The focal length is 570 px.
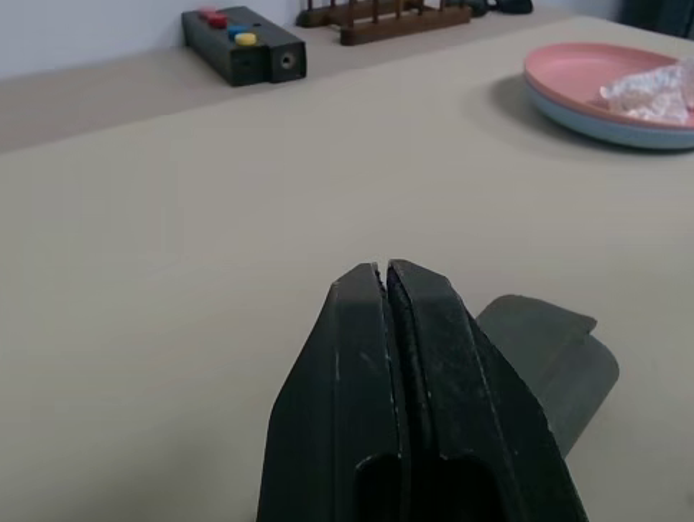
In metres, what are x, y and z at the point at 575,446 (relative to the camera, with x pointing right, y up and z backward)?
(0.094, -0.076, -0.237)

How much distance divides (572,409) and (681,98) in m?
0.37

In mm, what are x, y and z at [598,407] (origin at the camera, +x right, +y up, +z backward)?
(108, -63, -248)

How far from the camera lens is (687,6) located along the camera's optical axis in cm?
109.8

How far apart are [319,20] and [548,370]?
0.63 meters

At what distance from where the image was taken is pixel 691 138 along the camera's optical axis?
1.421 ft

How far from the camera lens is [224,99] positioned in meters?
0.53

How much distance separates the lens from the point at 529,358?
23.1 cm

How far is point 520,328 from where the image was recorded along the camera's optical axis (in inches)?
9.64

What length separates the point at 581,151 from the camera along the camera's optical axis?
0.45 metres

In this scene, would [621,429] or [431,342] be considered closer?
[431,342]

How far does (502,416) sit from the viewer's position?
0.07 meters

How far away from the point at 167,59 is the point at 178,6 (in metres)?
0.07

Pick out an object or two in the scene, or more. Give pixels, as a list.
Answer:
- plates [575, 75]

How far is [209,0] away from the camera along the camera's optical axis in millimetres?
649

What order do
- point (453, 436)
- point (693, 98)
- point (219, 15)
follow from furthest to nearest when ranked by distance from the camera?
point (219, 15) > point (693, 98) > point (453, 436)
